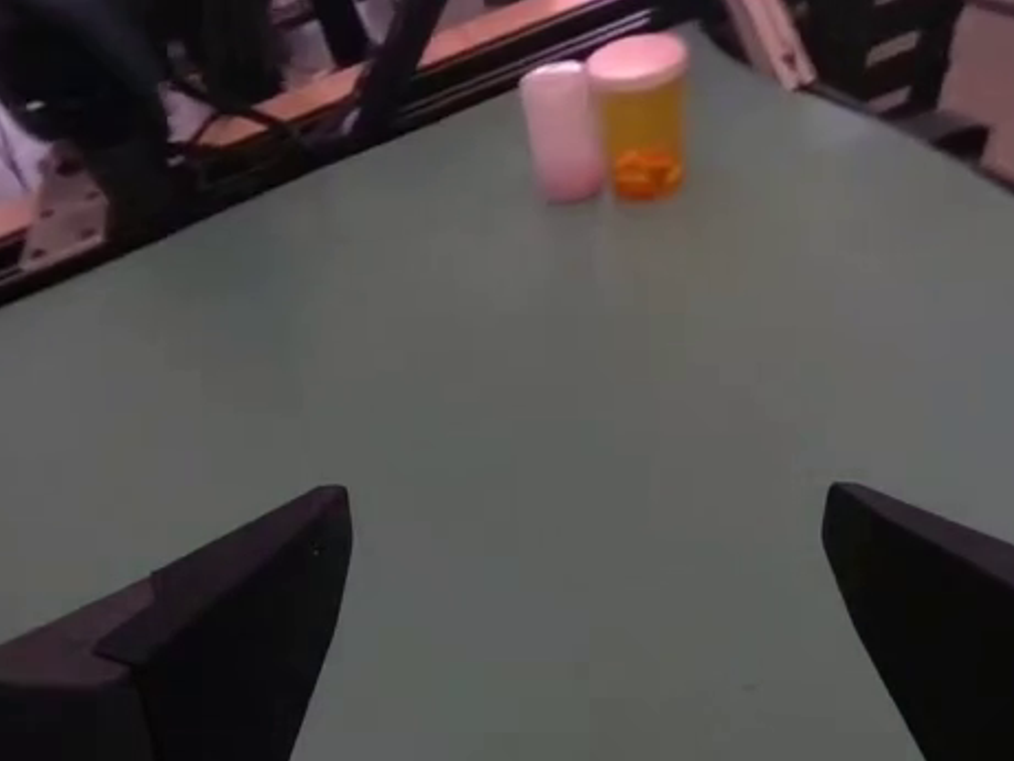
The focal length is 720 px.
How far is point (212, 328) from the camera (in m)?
0.365
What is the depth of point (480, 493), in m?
0.260
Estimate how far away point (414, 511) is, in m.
0.261
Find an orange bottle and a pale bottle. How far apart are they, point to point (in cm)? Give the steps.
Orange bottle: pixel (641, 119), depth ≈ 33.0 cm
Pale bottle: pixel (559, 133), depth ≈ 34.9 cm
Difference in the image plane ≈ 3.7 cm
Depth difference = 34.9 − 33.0 = 1.9 cm
Straight-line distance = √(difference in the image plane² + depth difference²) = √(3.7² + 1.9²) = 4.2 cm
